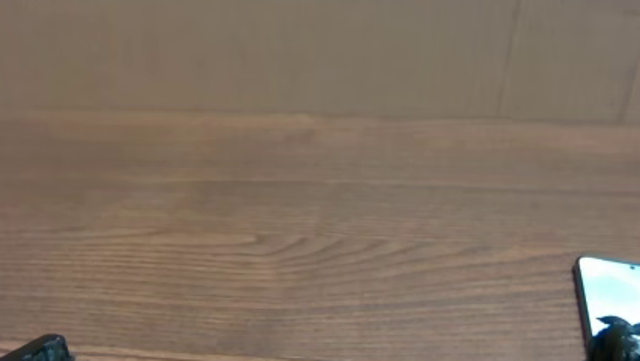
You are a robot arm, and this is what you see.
(1) How much further from the camera does the spot at pixel (258, 107) appear to be than the spot at pixel (225, 227)? Reply in plain English.
Solution: 207 mm, approximately.
(2) Estimate depth: the spot at pixel (290, 158). Reply in plain English.
Solution: The camera is 527 mm from the spot at pixel (290, 158).
(3) Tell me the distance from the viewpoint to the spot at pixel (26, 352). Reply in plain English.
Solution: Roughly 78 mm.
(4) Which is at a greater distance from the camera, the spot at pixel (629, 164) or the spot at pixel (515, 107)? Reply in plain English.
Solution: The spot at pixel (515, 107) is the farther one.
(5) Quick check: how far is the spot at pixel (629, 164) from the spot at pixel (290, 158)? Reply in plain English.
Solution: 349 mm
(6) Find the depth of the spot at pixel (85, 173). Reply in plain English.
Solution: Roughly 501 mm.
(7) Checking: how far is the spot at pixel (26, 352) from the spot at pixel (258, 107)? Reply in plain English.
Solution: I'd say 563 mm.
